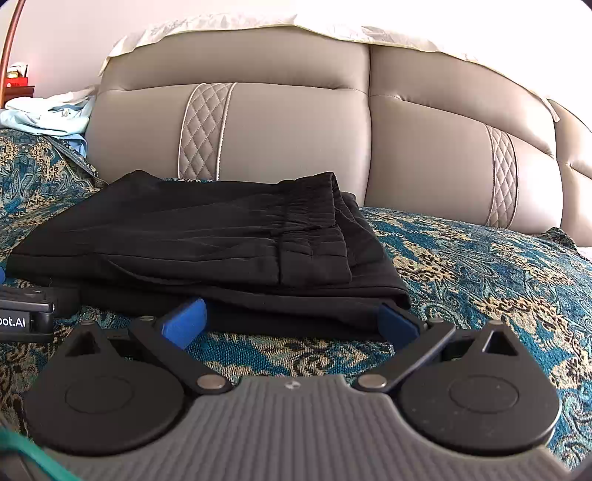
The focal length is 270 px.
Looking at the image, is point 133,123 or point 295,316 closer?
point 295,316

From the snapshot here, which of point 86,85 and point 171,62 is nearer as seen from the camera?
point 171,62

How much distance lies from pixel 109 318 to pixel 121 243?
54 millimetres

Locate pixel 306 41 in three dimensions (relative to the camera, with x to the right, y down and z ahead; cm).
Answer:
(3.2, -42.9, 51.0)

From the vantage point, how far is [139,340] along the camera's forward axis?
70 millimetres

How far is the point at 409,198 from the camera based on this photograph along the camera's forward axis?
0.52 meters

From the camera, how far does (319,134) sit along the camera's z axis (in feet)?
1.66

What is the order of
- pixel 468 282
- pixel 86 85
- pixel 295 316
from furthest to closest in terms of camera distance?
1. pixel 86 85
2. pixel 468 282
3. pixel 295 316

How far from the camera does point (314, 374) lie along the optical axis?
4.89 inches

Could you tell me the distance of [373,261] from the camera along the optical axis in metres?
0.19

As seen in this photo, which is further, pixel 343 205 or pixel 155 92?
pixel 155 92

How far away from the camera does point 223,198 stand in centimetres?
28.4

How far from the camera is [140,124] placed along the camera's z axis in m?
0.50

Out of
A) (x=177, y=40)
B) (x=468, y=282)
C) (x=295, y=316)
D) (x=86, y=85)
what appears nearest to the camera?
(x=295, y=316)

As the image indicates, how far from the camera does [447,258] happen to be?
0.25m

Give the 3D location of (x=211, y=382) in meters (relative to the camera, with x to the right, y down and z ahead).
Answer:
(-0.019, 0.036, 0.057)

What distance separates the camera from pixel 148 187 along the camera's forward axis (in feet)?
1.02

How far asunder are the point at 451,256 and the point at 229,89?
1.639ft

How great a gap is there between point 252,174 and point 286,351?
0.41 metres

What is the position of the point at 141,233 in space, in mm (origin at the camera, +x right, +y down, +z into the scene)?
(-115, 1, 188)

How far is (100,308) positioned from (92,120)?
2.069 feet

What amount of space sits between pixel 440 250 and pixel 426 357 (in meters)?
0.24

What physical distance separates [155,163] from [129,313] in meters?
0.44
